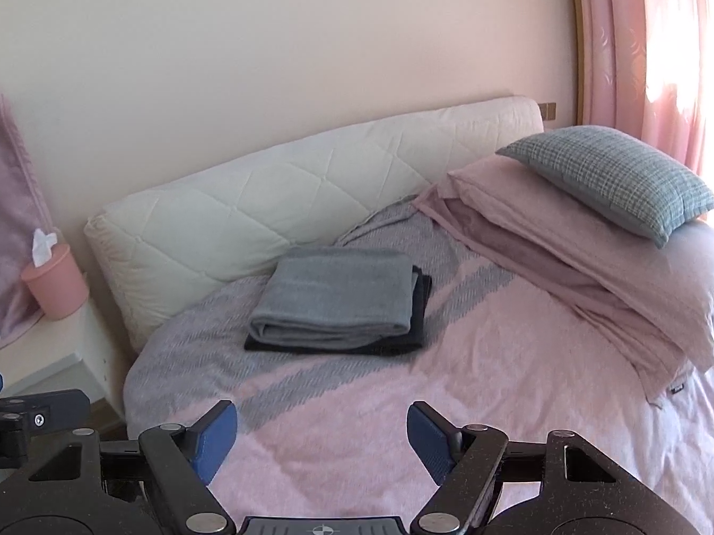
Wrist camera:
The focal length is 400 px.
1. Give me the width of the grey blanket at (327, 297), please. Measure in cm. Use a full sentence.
The grey blanket at (327, 297) has a width of 28.6 centimetres.
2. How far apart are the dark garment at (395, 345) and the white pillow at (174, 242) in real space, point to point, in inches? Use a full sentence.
Going straight from the dark garment at (395, 345) to the white pillow at (174, 242) covers 20.4 inches.
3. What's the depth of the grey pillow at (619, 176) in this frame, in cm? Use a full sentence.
The grey pillow at (619, 176) lies at roughly 55.6 centimetres from the camera.
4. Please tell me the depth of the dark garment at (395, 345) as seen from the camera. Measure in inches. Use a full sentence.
In camera coordinates, the dark garment at (395, 345) has a depth of 25.8 inches.
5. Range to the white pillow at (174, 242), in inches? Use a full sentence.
From the lens, the white pillow at (174, 242) is about 31.9 inches away.
